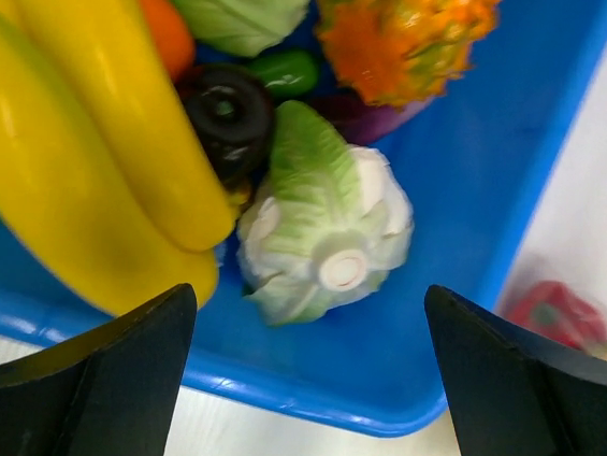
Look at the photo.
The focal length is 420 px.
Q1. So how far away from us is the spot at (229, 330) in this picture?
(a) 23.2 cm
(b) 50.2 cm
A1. (a) 23.2 cm

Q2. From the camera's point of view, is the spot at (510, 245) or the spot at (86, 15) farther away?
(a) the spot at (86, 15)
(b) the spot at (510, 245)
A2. (b) the spot at (510, 245)

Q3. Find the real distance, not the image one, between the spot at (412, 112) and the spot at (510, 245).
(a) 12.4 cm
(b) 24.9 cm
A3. (a) 12.4 cm

